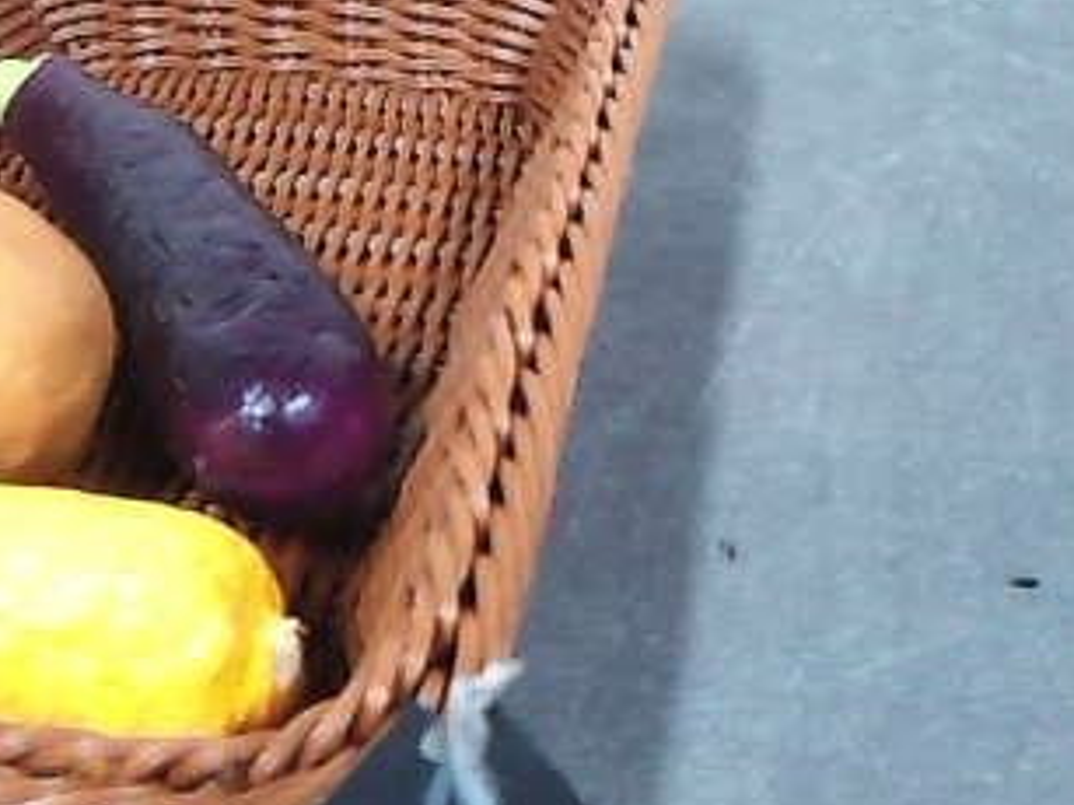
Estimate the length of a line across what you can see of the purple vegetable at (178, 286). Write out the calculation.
Real size ≈ 3.3 cm
Edge pixels: (119, 318), (286, 229)
Apparent size = √((286 − 119)² + (318 − 229)²) = 189 px
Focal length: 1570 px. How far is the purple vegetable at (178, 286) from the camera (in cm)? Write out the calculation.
Distance = focal length × real size / apparent size = 1570 × 3.3 / 189 = 27.4 cm
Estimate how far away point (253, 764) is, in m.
0.178
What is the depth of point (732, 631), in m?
0.279
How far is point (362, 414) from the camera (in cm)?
25.3
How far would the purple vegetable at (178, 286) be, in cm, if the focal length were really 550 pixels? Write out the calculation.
Distance = focal length × real size / apparent size = 550 × 3.3 / 189 = 9.6 cm
